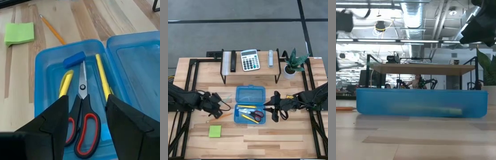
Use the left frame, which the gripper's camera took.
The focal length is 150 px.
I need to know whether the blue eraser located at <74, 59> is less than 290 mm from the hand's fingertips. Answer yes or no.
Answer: Yes.
